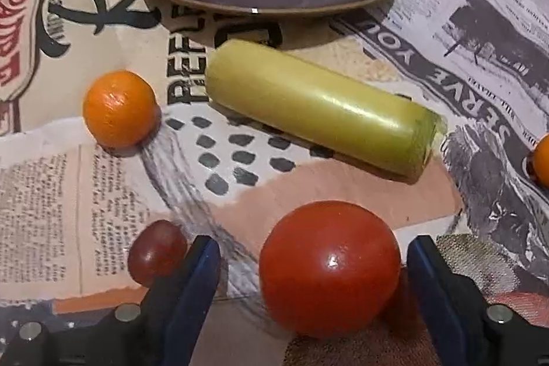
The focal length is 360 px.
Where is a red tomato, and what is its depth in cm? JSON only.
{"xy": [329, 262], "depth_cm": 9.5}
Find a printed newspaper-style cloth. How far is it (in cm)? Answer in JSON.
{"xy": [21, 251], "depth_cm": 12.0}
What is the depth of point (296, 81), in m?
0.157
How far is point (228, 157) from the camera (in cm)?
16.2
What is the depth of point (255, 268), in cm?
13.7
